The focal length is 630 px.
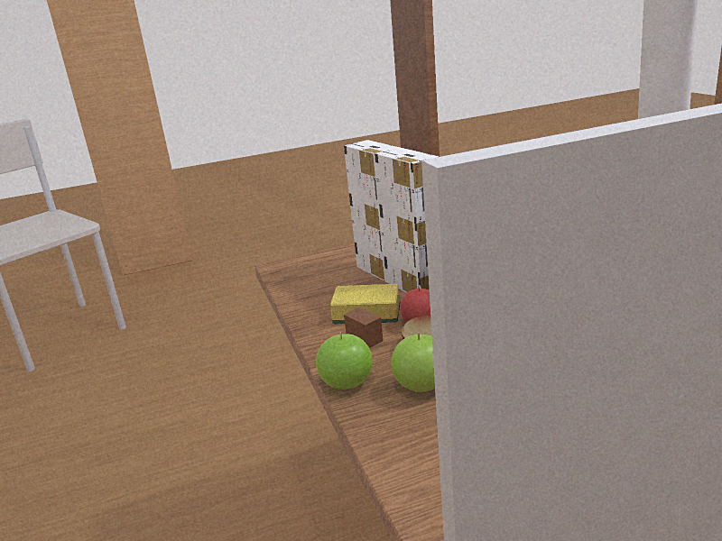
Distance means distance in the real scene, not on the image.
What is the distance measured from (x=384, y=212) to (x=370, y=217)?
54 mm

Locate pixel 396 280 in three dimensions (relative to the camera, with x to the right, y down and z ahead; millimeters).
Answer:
(66, 19, 1171)

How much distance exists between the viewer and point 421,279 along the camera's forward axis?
110.5 centimetres

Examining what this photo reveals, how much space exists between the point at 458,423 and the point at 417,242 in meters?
0.688

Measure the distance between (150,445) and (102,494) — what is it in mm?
208

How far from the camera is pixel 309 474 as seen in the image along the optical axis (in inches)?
68.26

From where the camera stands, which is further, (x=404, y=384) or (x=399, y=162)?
(x=399, y=162)

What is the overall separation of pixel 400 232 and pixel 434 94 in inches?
62.50

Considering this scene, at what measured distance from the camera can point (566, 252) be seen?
38.3 cm

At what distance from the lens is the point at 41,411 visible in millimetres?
2142

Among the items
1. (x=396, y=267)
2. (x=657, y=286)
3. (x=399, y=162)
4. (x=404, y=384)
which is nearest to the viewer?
(x=657, y=286)

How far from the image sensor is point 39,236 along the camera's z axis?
2.403 meters

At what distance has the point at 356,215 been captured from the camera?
122.3 centimetres

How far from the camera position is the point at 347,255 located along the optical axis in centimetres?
134.6

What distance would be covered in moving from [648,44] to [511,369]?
801 millimetres

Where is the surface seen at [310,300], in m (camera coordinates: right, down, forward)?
(-0.094, 0.056, 1.166)

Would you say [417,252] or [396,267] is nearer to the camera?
[417,252]

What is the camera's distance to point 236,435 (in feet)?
6.309

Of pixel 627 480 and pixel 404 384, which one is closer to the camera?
pixel 627 480

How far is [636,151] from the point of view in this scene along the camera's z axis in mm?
373

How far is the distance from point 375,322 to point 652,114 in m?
0.559

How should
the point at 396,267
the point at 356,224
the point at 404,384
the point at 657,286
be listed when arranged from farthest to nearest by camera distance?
the point at 356,224, the point at 396,267, the point at 404,384, the point at 657,286

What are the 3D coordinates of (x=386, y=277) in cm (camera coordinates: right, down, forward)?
(4.9, 1.3, 119.7)
